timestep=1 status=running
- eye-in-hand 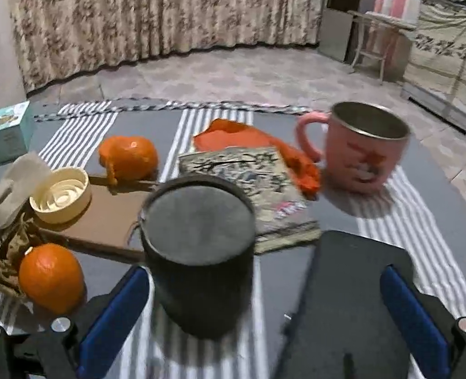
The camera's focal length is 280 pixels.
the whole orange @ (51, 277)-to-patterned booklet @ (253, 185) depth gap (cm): 10
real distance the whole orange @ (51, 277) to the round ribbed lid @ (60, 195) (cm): 11
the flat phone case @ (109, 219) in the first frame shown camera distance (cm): 22
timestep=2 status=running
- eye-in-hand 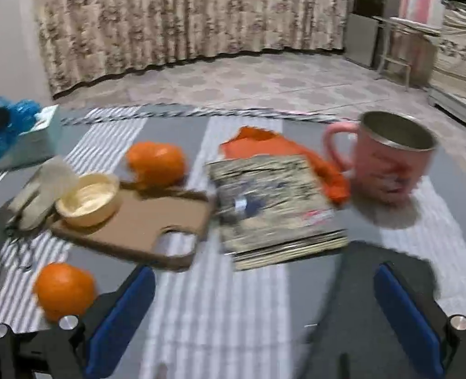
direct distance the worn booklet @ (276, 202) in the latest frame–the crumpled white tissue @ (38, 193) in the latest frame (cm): 23
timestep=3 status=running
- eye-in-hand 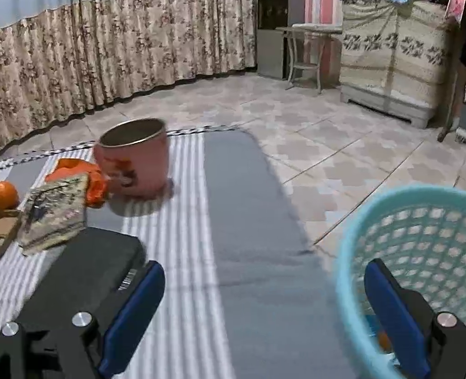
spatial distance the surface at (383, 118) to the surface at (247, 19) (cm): 178
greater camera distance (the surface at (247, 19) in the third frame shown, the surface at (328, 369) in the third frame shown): surface at (247, 19) in the third frame shown
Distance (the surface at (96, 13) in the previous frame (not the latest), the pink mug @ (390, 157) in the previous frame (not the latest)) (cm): 222
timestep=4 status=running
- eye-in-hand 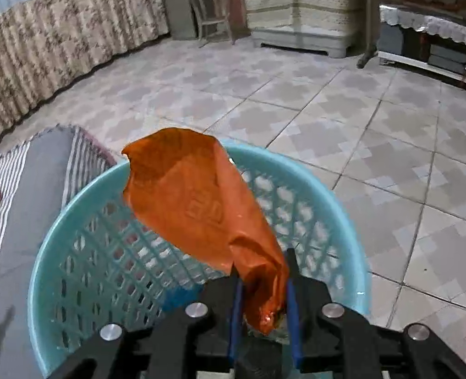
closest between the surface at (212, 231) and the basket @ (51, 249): surface at (212, 231)
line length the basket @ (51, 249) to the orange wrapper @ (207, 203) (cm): 16
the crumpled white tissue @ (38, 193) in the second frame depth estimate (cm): 23
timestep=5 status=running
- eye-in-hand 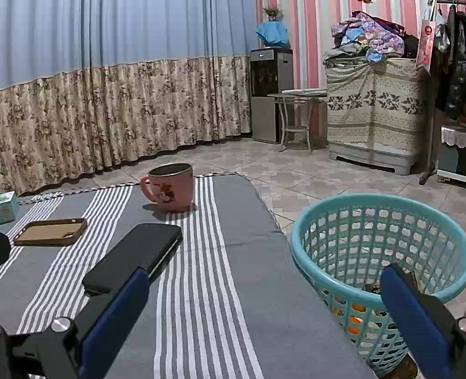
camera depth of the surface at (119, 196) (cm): 57
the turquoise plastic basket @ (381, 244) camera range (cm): 44
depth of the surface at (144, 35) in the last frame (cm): 232
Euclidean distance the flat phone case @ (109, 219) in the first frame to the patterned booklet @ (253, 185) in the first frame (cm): 13
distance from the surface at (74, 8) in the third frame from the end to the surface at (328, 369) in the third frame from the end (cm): 249
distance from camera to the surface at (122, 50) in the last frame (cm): 224
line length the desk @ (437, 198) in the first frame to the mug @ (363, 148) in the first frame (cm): 13
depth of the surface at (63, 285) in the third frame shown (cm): 19
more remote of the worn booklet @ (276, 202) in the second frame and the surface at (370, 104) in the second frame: surface at (370, 104) in the second frame
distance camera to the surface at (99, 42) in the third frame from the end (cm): 192
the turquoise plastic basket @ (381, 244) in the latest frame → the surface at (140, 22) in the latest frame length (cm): 272
